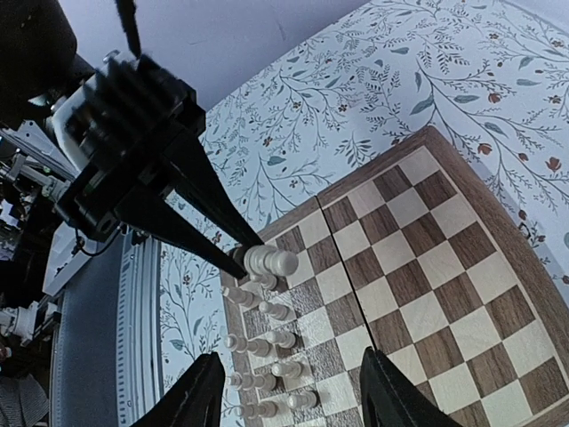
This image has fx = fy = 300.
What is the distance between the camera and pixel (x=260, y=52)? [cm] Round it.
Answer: roughly 63 cm
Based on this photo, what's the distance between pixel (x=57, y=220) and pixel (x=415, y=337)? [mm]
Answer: roughly 4096 mm
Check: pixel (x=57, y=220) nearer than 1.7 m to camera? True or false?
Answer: false
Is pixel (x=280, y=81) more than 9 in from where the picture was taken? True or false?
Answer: true
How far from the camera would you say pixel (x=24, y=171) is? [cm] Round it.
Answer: roughly 101 cm
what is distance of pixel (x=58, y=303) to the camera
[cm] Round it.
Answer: roughly 72 cm
